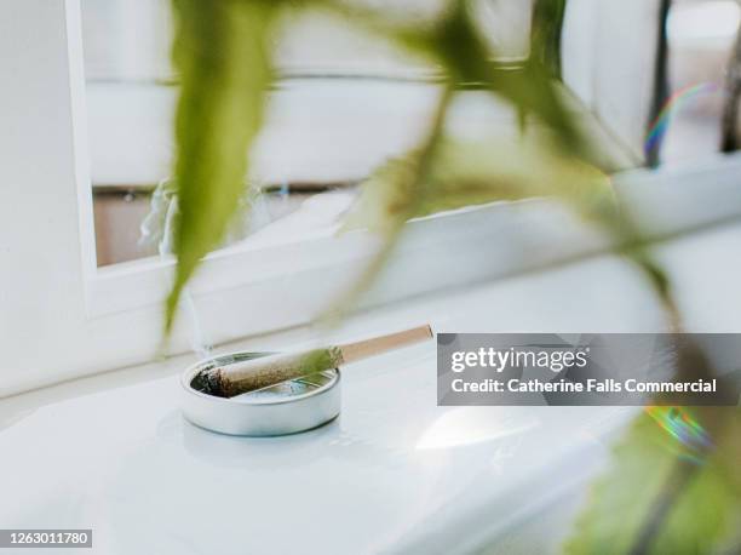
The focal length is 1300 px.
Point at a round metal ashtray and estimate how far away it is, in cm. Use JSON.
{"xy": [262, 402], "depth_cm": 55.4}
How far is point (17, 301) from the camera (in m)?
0.56
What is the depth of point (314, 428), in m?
0.57
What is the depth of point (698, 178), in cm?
82.6
